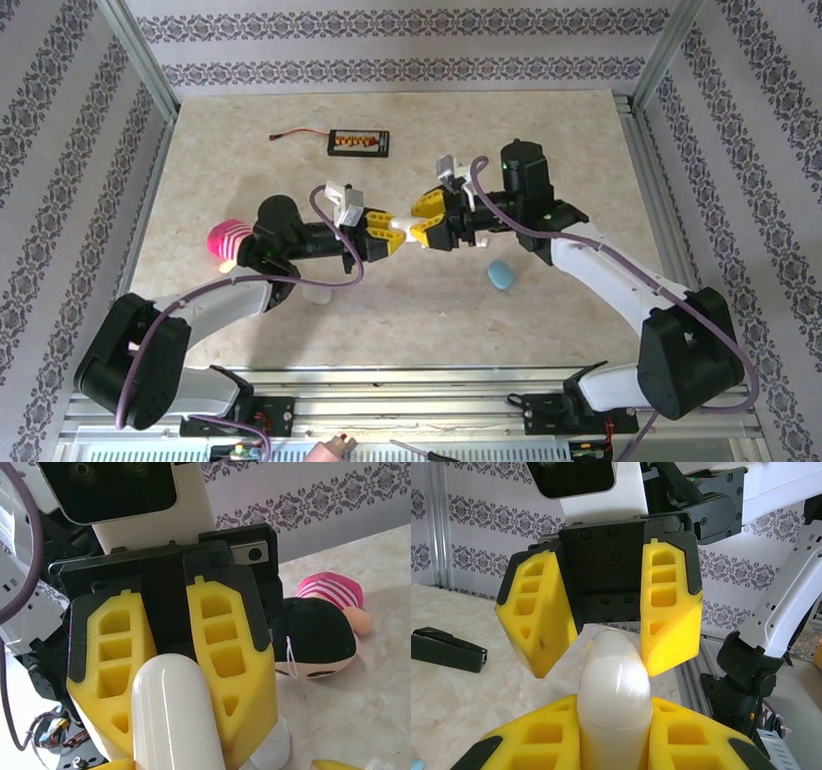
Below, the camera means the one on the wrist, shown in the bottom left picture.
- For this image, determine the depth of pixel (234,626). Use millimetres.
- 126 mm
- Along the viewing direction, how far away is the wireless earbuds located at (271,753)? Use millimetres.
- 359 mm
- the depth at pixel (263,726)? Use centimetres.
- 11.2 cm
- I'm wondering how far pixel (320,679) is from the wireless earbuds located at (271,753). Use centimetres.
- 11.8 cm
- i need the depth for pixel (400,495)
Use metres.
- 0.676 m
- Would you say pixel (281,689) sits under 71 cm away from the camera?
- yep
